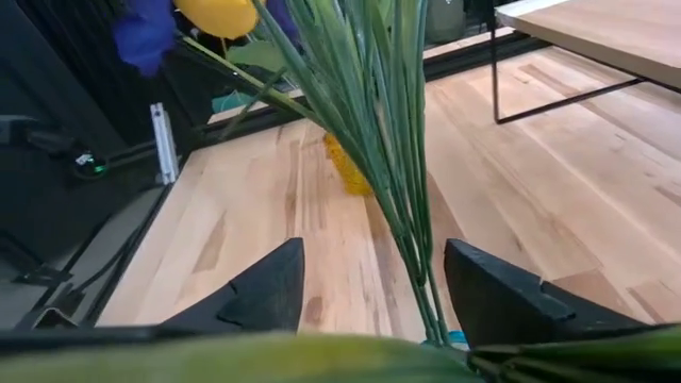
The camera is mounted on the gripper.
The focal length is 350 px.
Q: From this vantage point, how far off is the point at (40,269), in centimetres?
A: Around 208.2 centimetres.
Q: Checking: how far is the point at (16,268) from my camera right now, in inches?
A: It's 80.6 inches away.
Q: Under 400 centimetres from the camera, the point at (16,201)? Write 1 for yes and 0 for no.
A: 1
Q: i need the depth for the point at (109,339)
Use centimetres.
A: Roughly 3.4 centimetres from the viewpoint.
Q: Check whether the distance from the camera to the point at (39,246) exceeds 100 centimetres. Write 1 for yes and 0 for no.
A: 1
